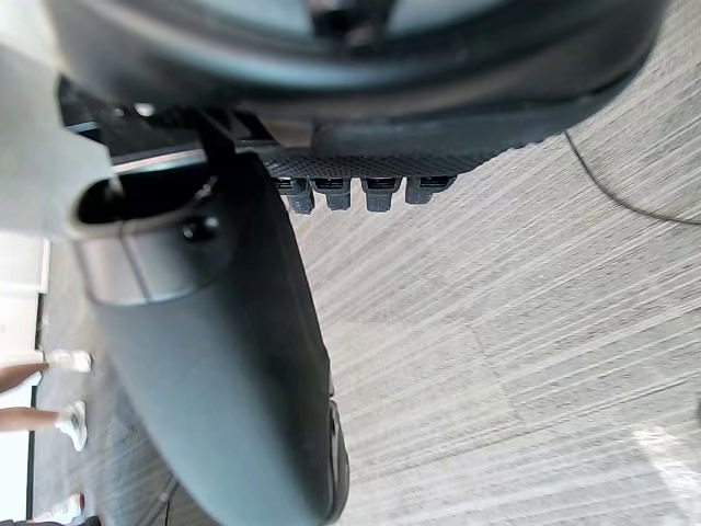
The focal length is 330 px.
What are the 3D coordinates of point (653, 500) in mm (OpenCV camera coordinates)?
(435, 335, 467)

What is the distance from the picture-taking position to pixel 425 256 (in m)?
0.76

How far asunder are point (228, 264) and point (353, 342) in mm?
825

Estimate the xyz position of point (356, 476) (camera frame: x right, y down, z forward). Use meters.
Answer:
(0.005, 0.489, 0.786)

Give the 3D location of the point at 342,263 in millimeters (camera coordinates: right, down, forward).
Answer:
(-34, -15, 914)

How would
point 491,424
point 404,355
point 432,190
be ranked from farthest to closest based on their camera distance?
point 404,355 → point 491,424 → point 432,190

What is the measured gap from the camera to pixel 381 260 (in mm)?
834

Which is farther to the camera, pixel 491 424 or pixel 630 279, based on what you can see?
pixel 491 424

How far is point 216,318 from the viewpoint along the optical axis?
1.94 inches

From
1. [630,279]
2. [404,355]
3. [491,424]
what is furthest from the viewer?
[404,355]

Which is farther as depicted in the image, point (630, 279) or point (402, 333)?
point (402, 333)

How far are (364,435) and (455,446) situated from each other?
22.5 centimetres

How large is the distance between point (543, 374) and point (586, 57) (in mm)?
648

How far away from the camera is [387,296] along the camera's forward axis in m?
0.81

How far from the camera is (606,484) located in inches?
19.94

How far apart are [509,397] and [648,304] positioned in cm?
26.9

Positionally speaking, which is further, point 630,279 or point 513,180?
point 513,180

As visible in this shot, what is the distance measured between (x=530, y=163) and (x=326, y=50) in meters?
0.72

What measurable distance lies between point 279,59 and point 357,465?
0.89 metres

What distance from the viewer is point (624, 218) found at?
21.66 inches

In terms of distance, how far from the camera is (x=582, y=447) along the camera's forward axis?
53.4 centimetres

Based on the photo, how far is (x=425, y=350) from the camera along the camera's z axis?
725mm

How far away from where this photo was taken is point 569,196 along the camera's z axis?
0.60 m
